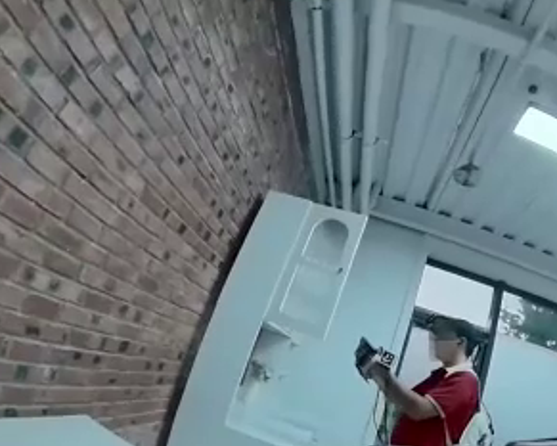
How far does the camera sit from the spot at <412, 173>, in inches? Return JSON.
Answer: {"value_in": 94.3}
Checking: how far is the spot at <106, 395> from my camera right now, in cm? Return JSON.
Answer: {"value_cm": 87.0}
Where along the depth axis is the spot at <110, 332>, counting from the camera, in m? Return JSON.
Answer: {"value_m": 0.891}
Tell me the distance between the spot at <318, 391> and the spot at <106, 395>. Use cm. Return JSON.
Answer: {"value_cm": 173.2}
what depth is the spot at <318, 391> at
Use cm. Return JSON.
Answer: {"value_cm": 209.1}
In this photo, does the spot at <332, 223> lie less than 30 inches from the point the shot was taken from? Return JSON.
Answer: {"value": false}
